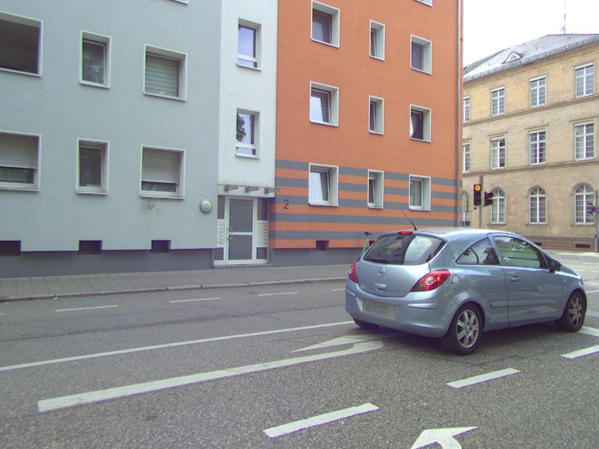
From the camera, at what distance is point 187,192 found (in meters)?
12.3

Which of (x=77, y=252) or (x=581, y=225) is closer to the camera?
(x=77, y=252)

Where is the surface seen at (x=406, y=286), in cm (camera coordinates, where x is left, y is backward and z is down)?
(-124, -518, 70)

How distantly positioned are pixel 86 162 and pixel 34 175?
1.37 meters

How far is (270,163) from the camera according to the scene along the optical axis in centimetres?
1401

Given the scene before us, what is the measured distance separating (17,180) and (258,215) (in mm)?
7123

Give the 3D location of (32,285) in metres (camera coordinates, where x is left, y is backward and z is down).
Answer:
(5.71, -8.71, 1.26)

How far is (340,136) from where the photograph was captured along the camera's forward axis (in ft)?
51.4

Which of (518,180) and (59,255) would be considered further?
(518,180)

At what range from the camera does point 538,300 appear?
6.09m

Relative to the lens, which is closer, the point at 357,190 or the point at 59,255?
the point at 59,255

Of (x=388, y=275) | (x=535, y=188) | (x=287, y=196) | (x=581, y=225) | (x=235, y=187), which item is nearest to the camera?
(x=388, y=275)

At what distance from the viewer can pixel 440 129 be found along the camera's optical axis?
19.0 m

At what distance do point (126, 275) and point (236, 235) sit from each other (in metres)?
4.08

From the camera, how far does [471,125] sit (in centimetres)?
3773

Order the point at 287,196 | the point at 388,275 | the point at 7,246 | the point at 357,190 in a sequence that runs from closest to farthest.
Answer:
the point at 388,275
the point at 7,246
the point at 287,196
the point at 357,190

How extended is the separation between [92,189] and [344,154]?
882cm

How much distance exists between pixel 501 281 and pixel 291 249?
9466mm

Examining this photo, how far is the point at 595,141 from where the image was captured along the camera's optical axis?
30571 millimetres

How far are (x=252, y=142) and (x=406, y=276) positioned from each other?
9.68 m

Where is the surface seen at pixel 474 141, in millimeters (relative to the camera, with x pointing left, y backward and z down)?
(-14606, -37545, -6748)

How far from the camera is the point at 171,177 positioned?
40.2 feet

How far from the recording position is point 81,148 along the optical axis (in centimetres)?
1095
